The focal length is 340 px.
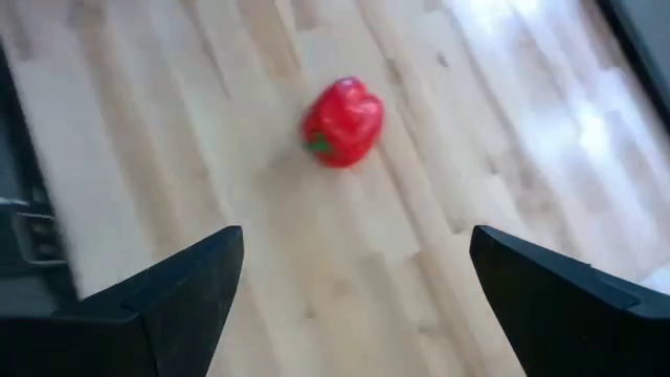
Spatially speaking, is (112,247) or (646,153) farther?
(646,153)

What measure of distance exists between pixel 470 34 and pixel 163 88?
0.380m

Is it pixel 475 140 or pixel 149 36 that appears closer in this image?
pixel 149 36

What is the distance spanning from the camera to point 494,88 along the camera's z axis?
430 mm

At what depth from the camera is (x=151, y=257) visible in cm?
32.6

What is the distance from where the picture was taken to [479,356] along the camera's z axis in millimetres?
364

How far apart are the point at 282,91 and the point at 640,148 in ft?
1.579

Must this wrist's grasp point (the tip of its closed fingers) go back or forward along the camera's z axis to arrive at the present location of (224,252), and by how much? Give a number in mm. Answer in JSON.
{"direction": "back", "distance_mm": 20}

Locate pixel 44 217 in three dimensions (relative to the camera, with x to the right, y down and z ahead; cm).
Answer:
(-25.6, 2.6, 29.8)

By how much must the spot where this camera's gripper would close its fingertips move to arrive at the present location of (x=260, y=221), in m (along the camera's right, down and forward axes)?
(-0.086, 0.016, 0.241)

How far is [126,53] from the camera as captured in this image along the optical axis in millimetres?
358

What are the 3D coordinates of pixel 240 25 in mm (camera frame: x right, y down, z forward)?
(-106, -186, 386)

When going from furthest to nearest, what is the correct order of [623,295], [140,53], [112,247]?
1. [140,53]
2. [112,247]
3. [623,295]

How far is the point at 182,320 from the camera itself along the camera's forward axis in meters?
0.071

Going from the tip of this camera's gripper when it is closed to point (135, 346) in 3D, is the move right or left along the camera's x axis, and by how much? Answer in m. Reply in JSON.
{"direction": "left", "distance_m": 0.044}

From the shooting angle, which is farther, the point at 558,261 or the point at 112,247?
the point at 112,247

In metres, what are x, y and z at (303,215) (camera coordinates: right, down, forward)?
(-0.032, 0.029, 0.359)

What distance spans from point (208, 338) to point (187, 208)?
282 mm

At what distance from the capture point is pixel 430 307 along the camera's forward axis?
36.5 centimetres

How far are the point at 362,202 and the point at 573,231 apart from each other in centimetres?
26.8

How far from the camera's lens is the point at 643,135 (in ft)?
1.503

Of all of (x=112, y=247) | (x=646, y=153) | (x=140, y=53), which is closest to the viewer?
(x=112, y=247)

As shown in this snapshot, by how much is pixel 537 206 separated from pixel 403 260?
185 mm

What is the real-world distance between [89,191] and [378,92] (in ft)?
1.054

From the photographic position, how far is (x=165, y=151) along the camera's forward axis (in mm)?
346

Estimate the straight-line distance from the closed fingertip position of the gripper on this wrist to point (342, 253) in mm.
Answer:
255

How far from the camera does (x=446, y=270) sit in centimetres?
37.6
